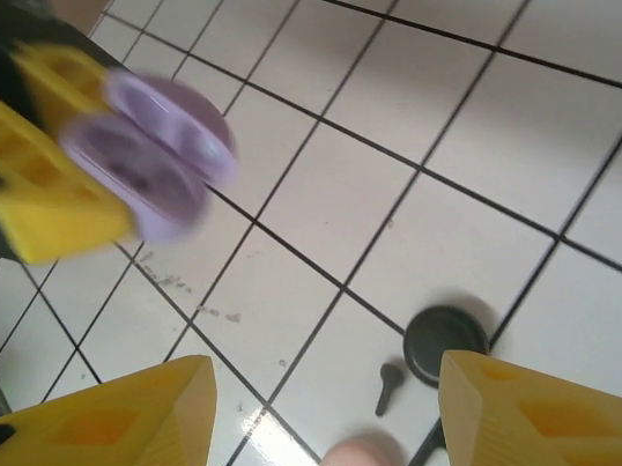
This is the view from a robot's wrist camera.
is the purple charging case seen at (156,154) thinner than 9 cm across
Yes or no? yes
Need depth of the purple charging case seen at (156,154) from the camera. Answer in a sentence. The depth is 14.5 cm.
